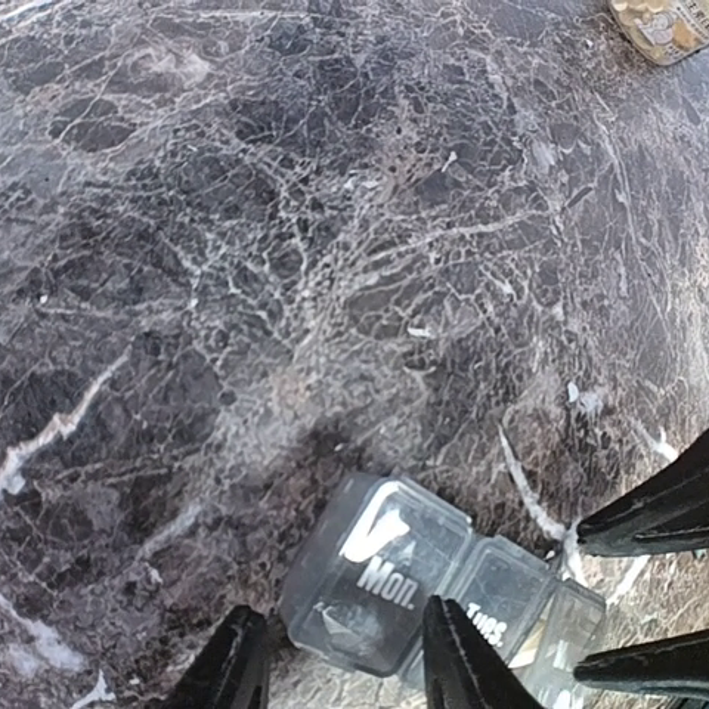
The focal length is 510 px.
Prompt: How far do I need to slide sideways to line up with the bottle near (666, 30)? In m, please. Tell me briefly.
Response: From here, 0.145 metres to the right.

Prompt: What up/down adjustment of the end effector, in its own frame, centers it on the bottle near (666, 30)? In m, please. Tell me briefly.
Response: Target offset 0.155 metres up.

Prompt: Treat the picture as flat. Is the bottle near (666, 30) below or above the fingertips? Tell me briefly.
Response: In the picture, the bottle near (666, 30) is above the fingertips.

